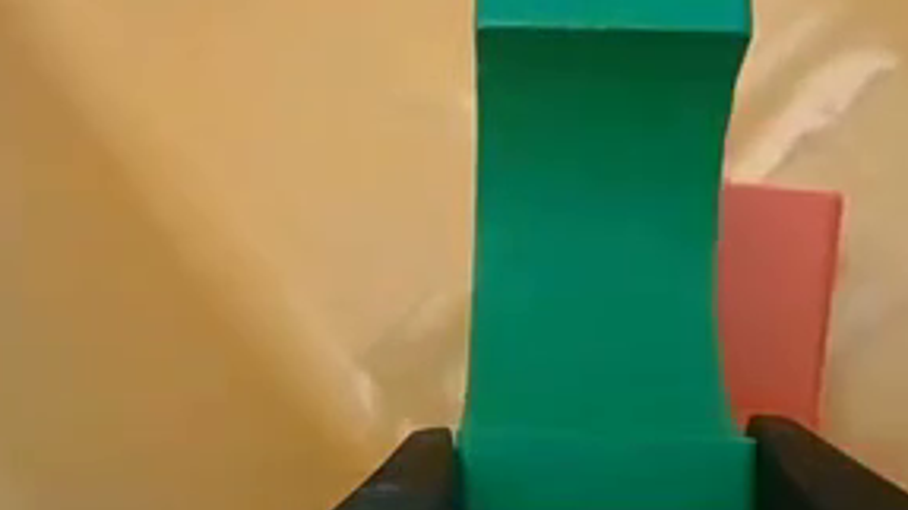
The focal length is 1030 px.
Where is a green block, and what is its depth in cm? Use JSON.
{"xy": [599, 445], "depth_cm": 10.2}
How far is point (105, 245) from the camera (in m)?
0.178
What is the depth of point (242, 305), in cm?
20.0
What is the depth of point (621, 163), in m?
0.114
